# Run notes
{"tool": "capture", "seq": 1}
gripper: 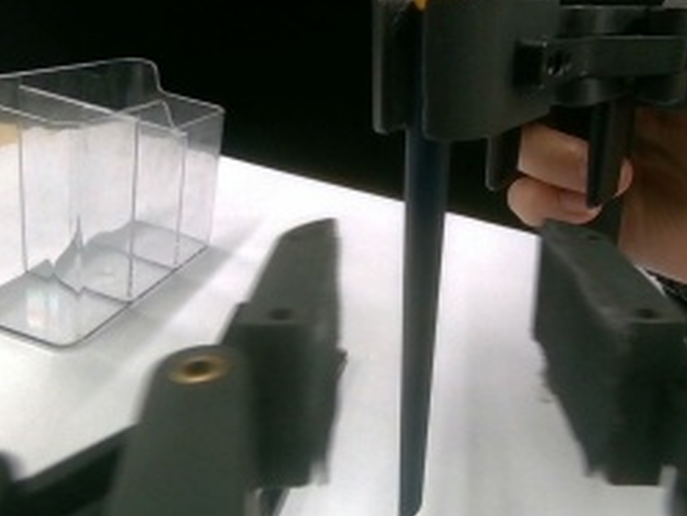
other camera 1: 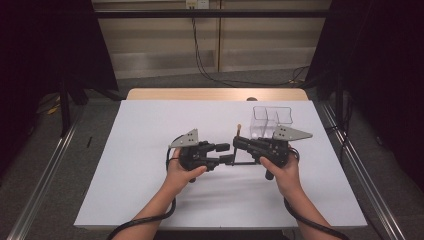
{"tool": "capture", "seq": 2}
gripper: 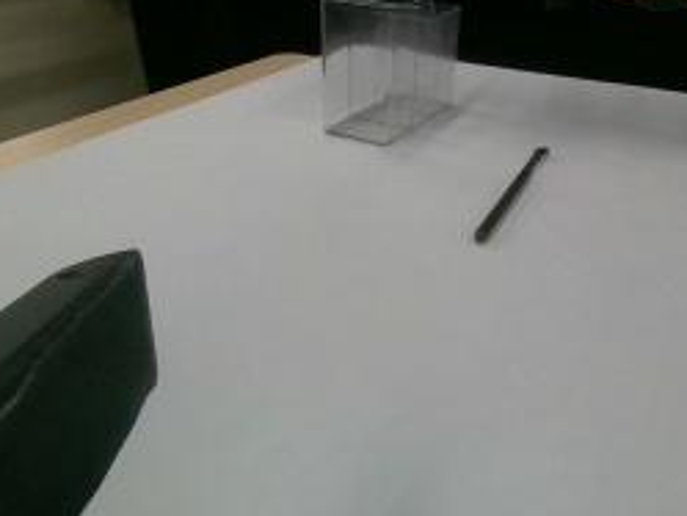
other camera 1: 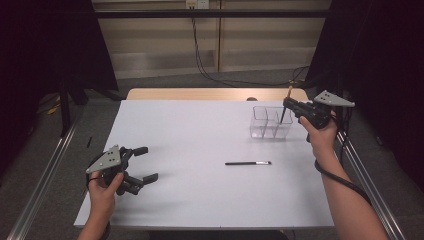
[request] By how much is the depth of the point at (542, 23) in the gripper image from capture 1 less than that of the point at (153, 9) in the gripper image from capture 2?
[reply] 1241 millimetres
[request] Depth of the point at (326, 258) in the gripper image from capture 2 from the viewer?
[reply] 313 millimetres
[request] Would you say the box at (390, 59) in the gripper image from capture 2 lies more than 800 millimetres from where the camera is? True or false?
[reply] false
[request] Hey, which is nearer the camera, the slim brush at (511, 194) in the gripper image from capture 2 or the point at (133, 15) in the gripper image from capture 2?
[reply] the slim brush at (511, 194) in the gripper image from capture 2
